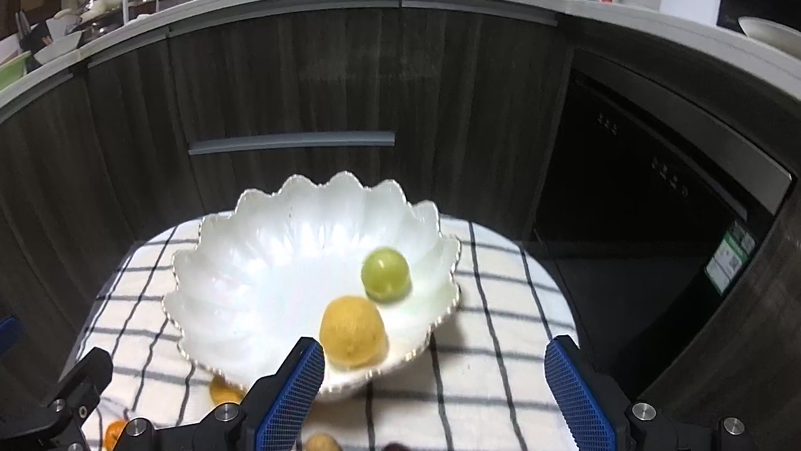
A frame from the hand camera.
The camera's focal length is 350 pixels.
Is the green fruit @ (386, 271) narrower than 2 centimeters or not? No
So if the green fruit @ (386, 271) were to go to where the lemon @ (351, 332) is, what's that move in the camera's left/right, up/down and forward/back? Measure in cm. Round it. Left by 2 centimeters; down by 4 centimeters; back by 7 centimeters
